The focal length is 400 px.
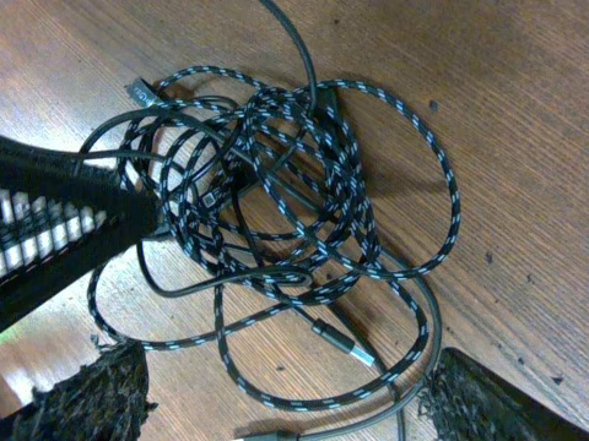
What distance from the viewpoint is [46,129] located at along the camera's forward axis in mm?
309

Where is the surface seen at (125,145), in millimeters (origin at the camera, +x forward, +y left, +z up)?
(269, 114, 51)

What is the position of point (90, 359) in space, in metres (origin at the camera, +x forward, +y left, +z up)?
(0.300, 0.155, -0.105)

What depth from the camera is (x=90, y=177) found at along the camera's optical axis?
0.14m

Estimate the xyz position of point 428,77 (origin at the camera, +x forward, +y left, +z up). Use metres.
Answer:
(0.201, -0.068, 0.073)

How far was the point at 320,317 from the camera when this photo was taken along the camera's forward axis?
227 mm

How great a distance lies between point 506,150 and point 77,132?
0.939 feet

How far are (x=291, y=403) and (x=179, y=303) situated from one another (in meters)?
0.10

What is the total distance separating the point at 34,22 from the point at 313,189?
271 millimetres

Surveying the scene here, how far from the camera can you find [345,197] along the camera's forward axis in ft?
0.69

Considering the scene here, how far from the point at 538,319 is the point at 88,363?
300 millimetres

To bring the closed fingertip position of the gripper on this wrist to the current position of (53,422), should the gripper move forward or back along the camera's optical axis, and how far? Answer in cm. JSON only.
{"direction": "back", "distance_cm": 3.5}

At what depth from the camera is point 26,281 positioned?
13.1 centimetres

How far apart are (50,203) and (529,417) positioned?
0.479ft

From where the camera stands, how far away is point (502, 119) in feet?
0.62

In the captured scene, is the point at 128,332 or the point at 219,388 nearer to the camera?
the point at 219,388

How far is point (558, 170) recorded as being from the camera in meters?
0.18

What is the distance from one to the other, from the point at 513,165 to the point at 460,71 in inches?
2.09

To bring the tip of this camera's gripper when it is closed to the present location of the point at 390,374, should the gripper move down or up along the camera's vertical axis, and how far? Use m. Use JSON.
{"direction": "down", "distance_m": 0.046}

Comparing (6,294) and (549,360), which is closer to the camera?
(6,294)

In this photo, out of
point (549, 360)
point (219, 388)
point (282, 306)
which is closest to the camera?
point (549, 360)

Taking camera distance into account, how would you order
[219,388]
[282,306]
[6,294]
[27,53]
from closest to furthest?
[6,294] < [282,306] < [219,388] < [27,53]

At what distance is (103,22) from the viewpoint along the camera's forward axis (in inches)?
11.17

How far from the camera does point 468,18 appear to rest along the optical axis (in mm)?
193

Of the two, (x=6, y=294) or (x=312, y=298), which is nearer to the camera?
(x=6, y=294)

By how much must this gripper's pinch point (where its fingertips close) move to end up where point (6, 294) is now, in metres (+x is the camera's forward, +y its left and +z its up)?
(0.031, 0.092, 0.011)

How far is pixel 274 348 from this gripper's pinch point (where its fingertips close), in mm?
151
